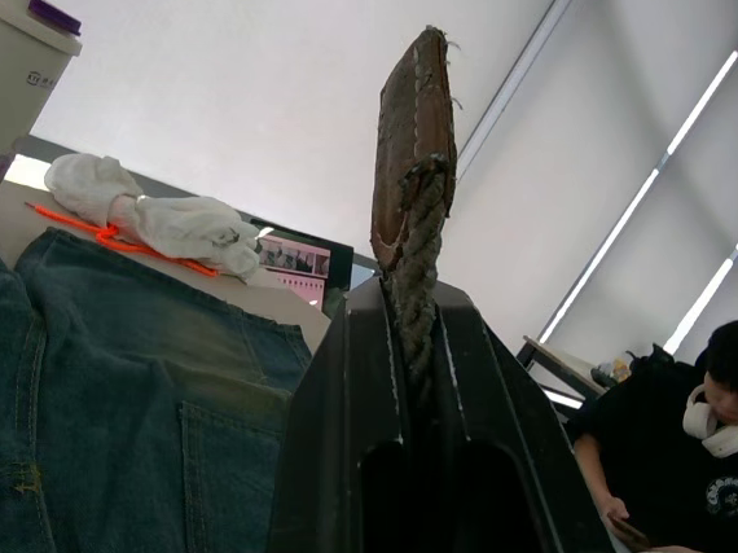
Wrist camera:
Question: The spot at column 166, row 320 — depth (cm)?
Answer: 44 centimeters

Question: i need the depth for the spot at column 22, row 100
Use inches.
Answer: 15 inches

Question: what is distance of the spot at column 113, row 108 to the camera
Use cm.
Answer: 70 centimeters

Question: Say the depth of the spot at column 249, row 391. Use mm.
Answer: 395 millimeters

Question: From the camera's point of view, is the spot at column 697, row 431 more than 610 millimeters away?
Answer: yes

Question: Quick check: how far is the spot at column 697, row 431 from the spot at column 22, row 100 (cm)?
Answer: 115 centimeters

